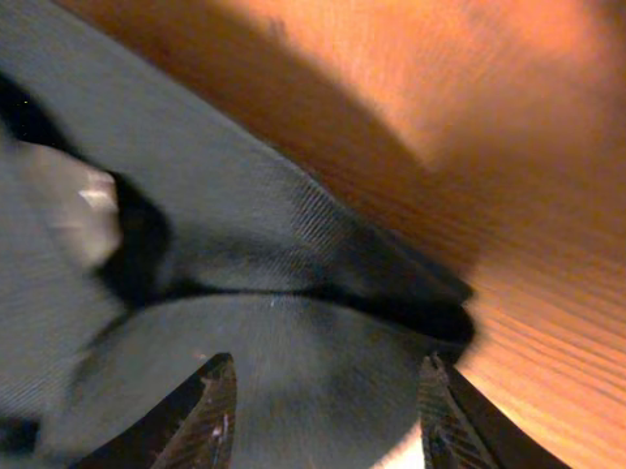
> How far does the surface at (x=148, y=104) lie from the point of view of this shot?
about 14.1 cm
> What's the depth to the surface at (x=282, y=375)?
about 14.8 cm
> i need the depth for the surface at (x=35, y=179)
about 16.2 cm
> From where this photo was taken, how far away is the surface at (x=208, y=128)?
about 13.6 cm
